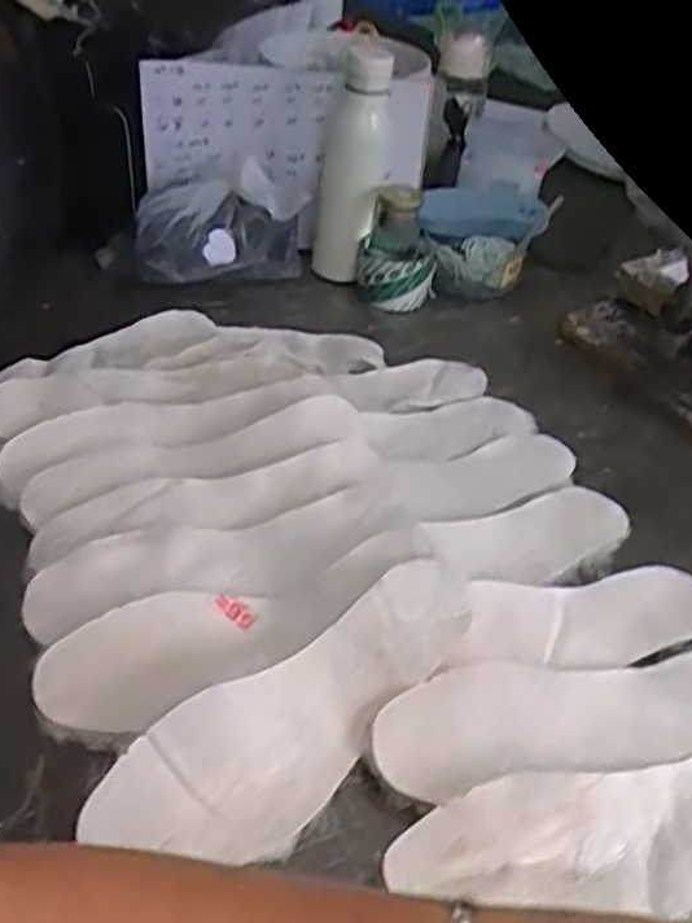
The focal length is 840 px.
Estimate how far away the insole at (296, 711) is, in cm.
49.5
